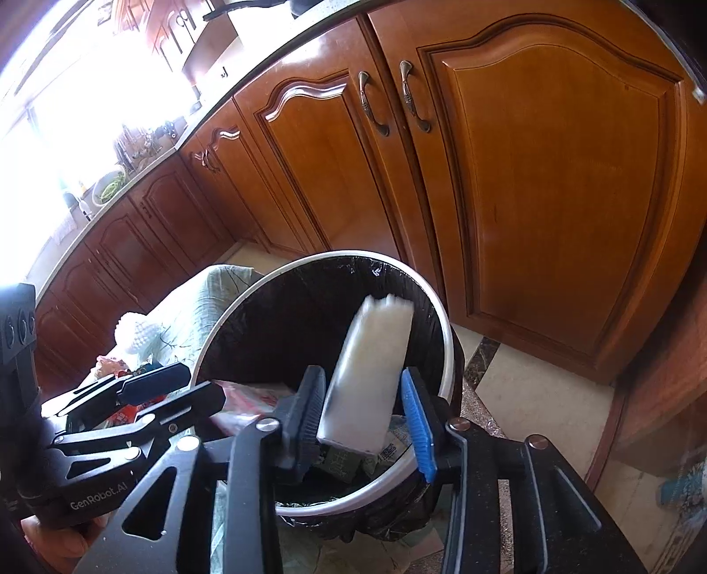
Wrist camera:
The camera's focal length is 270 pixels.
For the surface at 466,367 versus the surface at 390,287, the deeper object is the surface at 466,367.
For the surface at 311,239 versus the surface at 310,435, the deeper object is the surface at 311,239.
For the surface at 430,137 versus the surface at 293,138, the deeper object is the surface at 293,138.
The distance between the lens and the surface at 488,455 is 6 cm.
The surface at 293,138 and the surface at 430,137 are 33 cm apart.
distance from the surface at 311,239 to the surface at 488,455 is roughly 83 cm
